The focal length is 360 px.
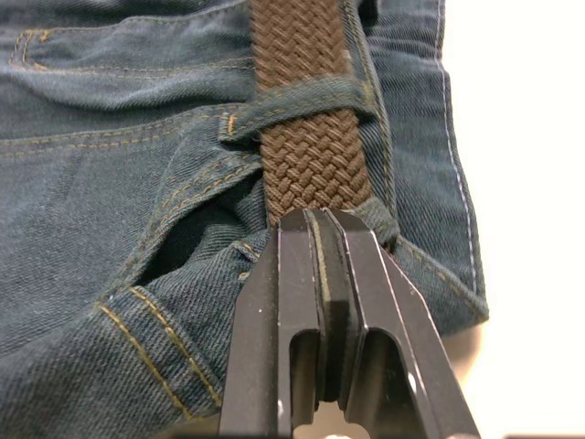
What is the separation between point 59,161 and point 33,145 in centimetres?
1.9

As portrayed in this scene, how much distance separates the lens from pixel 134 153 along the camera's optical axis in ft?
0.464

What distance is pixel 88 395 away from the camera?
72 millimetres

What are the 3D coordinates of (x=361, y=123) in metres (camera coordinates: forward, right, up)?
(0.115, 0.023, 0.030)

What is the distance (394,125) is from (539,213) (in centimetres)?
6.0

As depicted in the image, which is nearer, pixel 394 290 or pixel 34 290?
pixel 394 290

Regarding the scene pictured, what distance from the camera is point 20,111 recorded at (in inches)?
6.57

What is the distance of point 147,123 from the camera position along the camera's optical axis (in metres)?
0.147

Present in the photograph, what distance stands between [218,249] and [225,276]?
0.071 ft

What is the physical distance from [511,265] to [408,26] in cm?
11.5

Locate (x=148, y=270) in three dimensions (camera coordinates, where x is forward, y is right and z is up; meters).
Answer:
(0.107, -0.043, -0.016)

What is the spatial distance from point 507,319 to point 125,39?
0.678ft

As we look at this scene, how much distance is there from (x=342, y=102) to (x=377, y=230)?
0.043 m

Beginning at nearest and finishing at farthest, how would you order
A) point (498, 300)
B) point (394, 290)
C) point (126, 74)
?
point (394, 290), point (498, 300), point (126, 74)

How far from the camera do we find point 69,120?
0.164 meters

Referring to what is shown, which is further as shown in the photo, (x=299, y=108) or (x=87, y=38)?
(x=87, y=38)

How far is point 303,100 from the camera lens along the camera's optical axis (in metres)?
0.113

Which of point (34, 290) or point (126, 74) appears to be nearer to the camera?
point (34, 290)

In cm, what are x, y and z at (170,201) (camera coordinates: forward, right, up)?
(11.7, -3.9, 0.5)

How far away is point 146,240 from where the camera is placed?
0.113m

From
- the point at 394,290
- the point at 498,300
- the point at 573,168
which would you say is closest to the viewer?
the point at 394,290

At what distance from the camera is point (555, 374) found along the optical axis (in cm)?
9.8

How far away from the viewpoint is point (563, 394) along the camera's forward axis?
9.6cm
